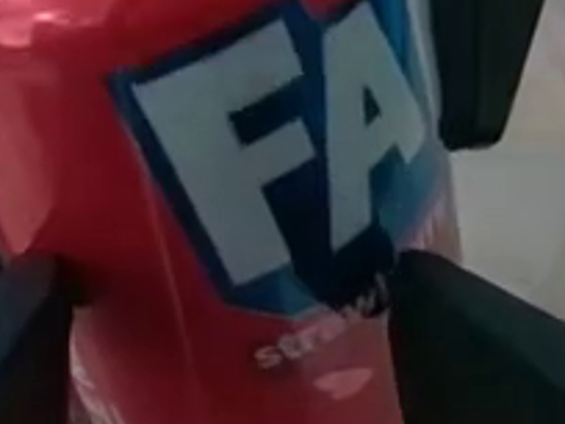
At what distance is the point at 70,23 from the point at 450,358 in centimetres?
4.8

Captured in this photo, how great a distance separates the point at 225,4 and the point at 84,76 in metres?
0.015

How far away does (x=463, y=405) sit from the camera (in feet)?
0.292

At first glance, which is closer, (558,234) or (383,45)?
(383,45)

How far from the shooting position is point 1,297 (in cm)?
8.8

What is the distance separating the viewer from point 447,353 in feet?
0.300

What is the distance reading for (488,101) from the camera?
0.136 m

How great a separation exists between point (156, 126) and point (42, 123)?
0.46 inches

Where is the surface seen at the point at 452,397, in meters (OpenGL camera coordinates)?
(0.015, -0.017, -0.091)

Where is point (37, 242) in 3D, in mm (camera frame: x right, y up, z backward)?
(-28, -4, -100)

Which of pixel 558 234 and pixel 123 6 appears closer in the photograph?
pixel 123 6

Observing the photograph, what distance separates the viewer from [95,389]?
0.117 m

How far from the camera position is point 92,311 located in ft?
0.340

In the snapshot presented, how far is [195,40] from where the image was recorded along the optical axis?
3.32 inches

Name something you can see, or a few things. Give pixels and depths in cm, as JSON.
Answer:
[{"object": "red Fanta can", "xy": [198, 103], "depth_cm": 8.8}]

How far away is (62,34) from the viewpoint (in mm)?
83

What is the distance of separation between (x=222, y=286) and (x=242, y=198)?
11 mm
